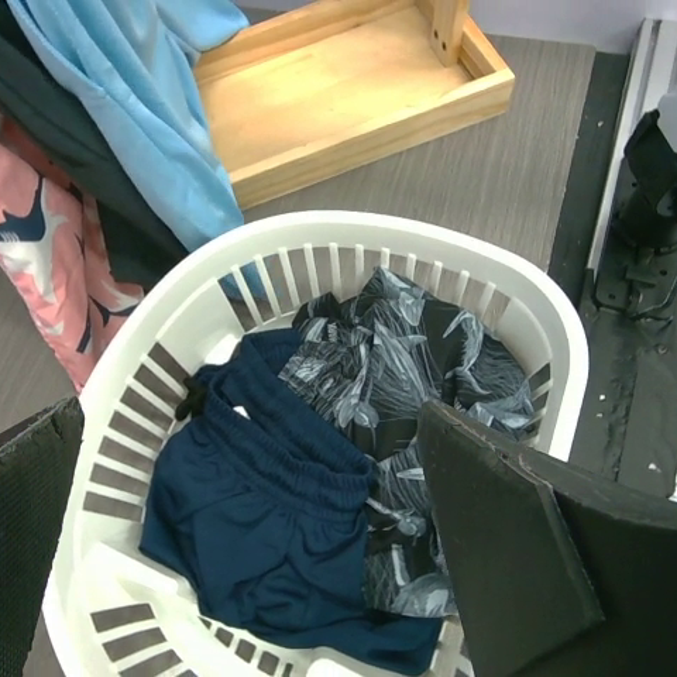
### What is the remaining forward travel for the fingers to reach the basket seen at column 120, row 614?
2.7 cm.

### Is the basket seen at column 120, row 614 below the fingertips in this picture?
Yes.

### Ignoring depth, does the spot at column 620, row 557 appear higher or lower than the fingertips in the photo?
Lower.

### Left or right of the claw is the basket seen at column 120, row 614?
Left.

